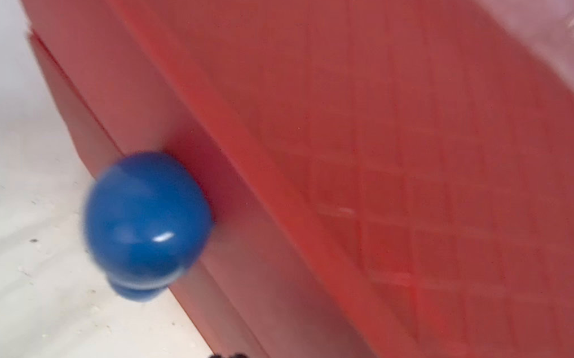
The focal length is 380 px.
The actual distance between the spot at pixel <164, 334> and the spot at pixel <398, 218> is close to 21.9 centimetres.
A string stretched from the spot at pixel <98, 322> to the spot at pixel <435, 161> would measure 23.4 centimetres.
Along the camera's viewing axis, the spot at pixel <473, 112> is 10.3 centimetres out.
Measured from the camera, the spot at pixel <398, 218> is 8.3 centimetres away.
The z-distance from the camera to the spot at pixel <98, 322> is 23.9 centimetres.
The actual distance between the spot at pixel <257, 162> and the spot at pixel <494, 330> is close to 5.8 centimetres.
